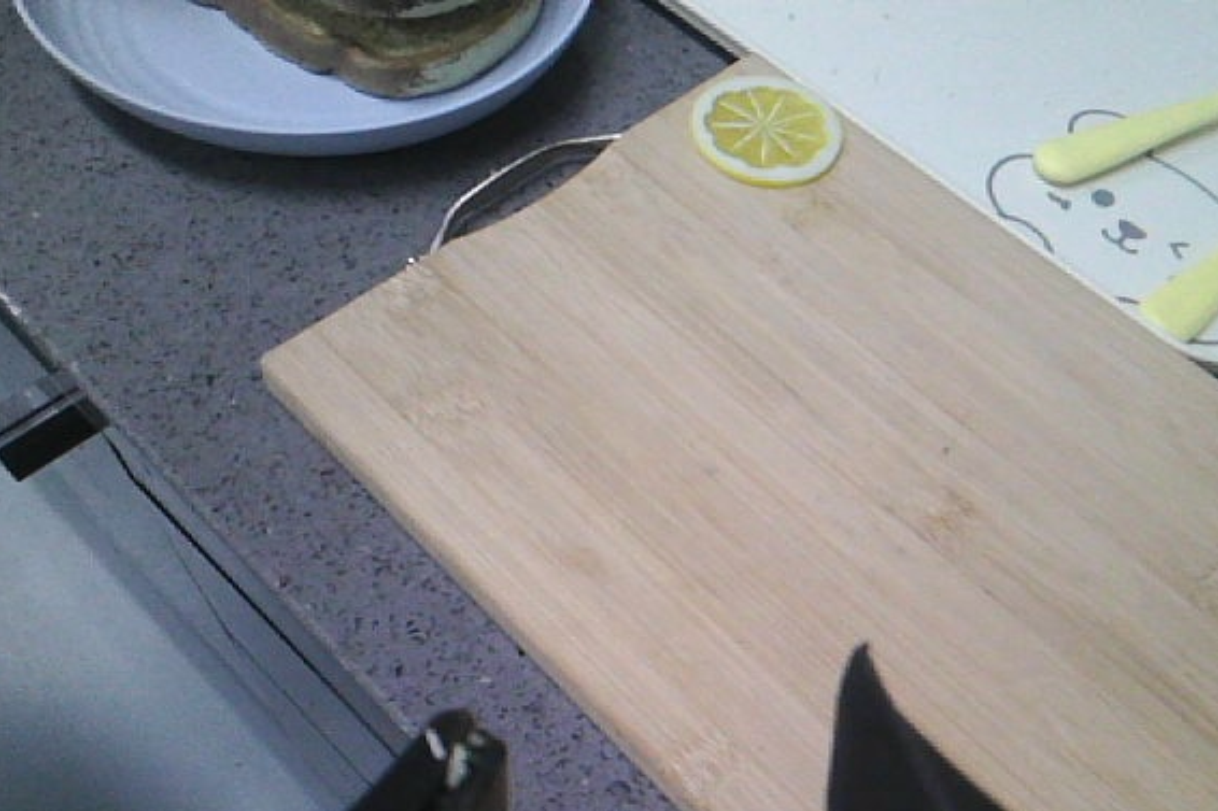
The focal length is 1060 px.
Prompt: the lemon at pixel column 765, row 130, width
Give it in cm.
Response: Best guess: 5.9 cm.

